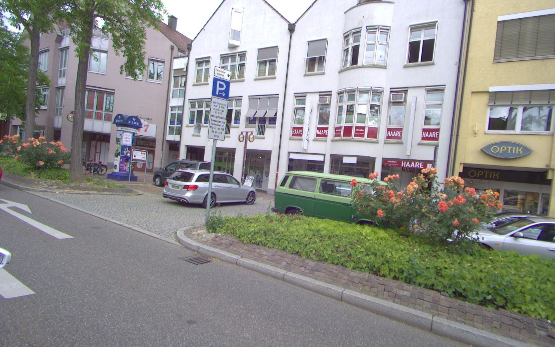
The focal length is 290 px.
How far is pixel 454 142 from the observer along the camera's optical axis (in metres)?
14.6

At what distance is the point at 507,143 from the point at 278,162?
1249 cm

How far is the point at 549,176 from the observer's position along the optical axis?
1283 centimetres

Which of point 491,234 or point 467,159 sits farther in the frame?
point 467,159

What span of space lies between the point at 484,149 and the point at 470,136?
3.02 feet

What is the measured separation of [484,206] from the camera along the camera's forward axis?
472 centimetres

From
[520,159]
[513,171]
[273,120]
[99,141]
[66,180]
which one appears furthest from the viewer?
[99,141]

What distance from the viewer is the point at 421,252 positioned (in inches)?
188

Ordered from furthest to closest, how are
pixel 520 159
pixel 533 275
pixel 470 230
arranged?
pixel 520 159, pixel 470 230, pixel 533 275

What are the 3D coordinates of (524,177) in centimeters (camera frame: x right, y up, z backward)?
(1294, 16, -1501)

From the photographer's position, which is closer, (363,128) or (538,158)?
(538,158)

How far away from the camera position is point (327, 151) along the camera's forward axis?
59.4ft

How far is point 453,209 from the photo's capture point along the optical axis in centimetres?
477

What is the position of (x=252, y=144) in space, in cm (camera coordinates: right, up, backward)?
(-192, 261, -2115)

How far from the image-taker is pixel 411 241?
545 cm

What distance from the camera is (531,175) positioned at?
48.6ft

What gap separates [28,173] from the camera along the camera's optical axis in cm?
1285

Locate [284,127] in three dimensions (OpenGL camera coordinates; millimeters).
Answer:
(387, 3563, -19760)

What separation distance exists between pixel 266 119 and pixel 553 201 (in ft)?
53.0

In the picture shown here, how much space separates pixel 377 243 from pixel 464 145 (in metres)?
12.2

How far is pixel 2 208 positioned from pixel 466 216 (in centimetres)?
1000

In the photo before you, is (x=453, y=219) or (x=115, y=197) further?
(x=115, y=197)

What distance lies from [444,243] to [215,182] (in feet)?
29.5
